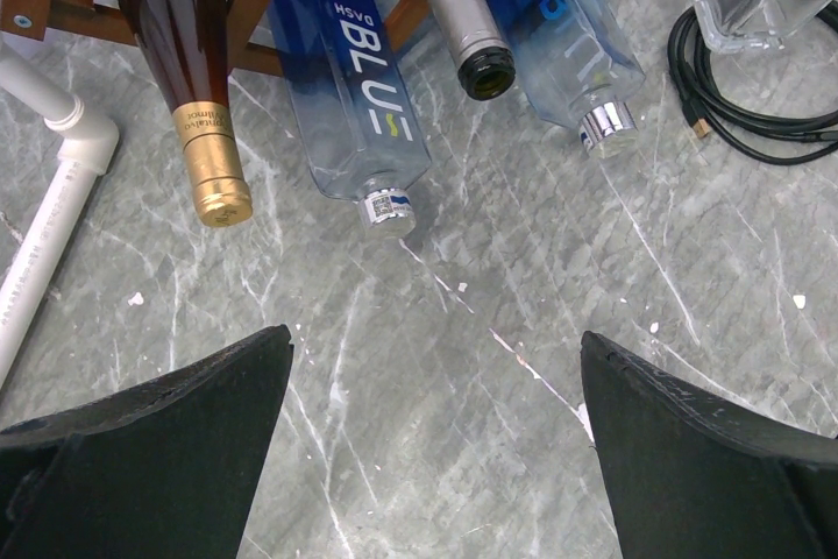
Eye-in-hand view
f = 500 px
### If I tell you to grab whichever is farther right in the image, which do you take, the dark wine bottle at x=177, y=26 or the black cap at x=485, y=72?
the black cap

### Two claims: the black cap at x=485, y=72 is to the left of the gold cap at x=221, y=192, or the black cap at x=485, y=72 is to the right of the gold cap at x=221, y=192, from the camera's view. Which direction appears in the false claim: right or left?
left

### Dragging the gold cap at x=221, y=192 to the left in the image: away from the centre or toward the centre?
away from the centre

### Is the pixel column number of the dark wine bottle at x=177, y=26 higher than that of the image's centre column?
no

